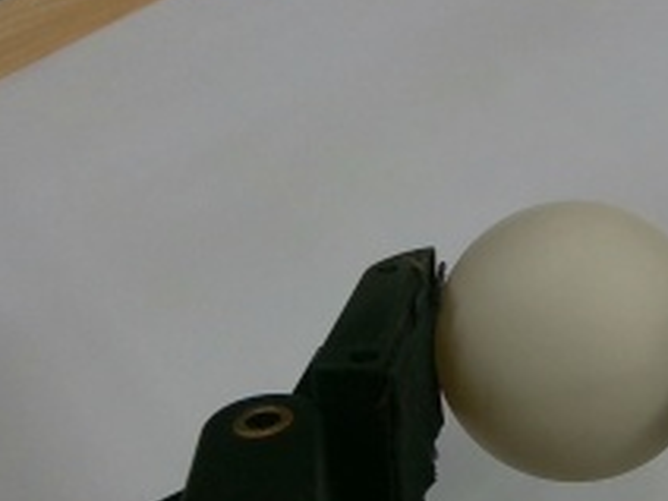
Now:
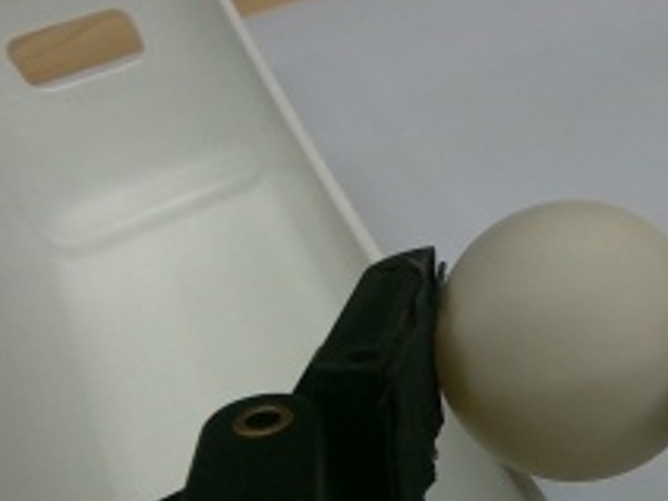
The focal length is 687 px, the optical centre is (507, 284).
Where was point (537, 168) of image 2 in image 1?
[232, 291]
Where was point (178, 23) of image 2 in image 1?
out of view
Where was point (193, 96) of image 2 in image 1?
out of view
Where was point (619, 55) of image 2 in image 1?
[328, 123]
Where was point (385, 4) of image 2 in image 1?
[48, 101]
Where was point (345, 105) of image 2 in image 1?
out of view
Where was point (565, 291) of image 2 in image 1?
moved
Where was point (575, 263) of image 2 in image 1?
moved
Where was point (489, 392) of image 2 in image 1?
on the gripper
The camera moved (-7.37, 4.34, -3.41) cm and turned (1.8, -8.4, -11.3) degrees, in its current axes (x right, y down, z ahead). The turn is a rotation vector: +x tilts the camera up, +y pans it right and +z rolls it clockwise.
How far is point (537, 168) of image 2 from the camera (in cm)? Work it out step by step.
In image 1: (232, 291)
Lens distortion: small
Without the rotation = (232, 291) rotated by (-1.8, 8.4, 11.3) degrees = (344, 270)
Shift in x = 344 - 537 = -193 px
Pixels from centre = 344 - 507 = -163 px
Depth = (focal length · move right - pixels from centre · move ahead) / shift = (687 · (-7.37) - (-163) · (-3.41)) / (-193) = (-5063.19 - 555.83) / (-193) = -5619.02 / (-193) = 29.1 cm
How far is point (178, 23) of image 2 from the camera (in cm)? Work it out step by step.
In image 1: out of view, so can't triangulate
Depth by eye ≈ 24.3 cm
